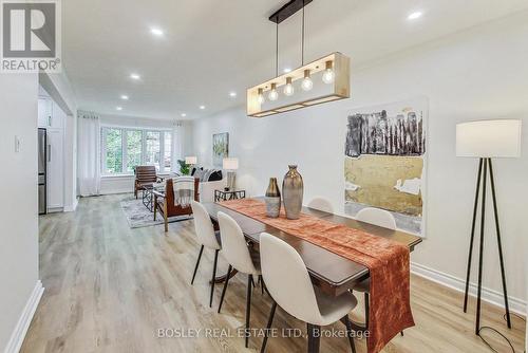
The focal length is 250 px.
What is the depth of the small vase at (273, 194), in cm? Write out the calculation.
Opposite edges: (272, 177), (272, 217)
Real span ≈ 37.1 cm
Span in the image = 217 - 177 = 40 px
Depth = focal length · real span / span in the image = 250 · 37.1 / 40 = 231.9 cm
